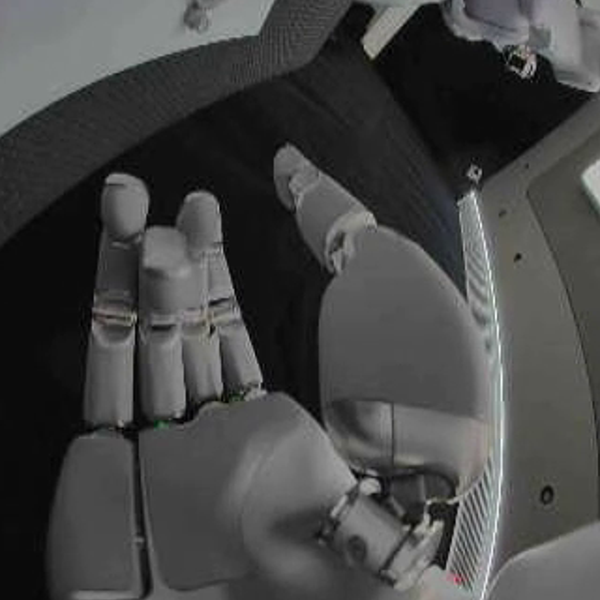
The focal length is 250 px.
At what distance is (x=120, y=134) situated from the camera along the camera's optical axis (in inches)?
8.51

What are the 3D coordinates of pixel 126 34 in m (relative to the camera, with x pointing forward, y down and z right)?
(0.123, -0.169, -0.137)

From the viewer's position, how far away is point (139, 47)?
146 mm

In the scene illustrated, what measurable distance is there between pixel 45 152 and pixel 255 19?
12.06 inches

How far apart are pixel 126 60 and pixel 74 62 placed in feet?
0.188

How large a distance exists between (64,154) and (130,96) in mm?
85

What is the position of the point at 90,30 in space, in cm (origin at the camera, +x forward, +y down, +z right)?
(9.2, -14.7, -14.4)

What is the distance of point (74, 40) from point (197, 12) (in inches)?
4.74

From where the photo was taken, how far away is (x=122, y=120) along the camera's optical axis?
0.667 feet

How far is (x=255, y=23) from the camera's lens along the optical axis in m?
0.268

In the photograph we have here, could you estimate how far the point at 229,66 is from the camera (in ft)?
1.037

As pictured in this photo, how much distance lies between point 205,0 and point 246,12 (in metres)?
0.113

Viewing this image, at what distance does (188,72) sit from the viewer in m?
0.242

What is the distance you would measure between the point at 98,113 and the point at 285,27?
36.9 centimetres

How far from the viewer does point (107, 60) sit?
12.7 cm

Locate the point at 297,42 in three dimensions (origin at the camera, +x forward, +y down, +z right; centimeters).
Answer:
(45.1, -46.6, 0.8)

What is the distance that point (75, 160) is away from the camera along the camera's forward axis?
0.175 metres

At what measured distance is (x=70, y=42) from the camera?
8.4cm
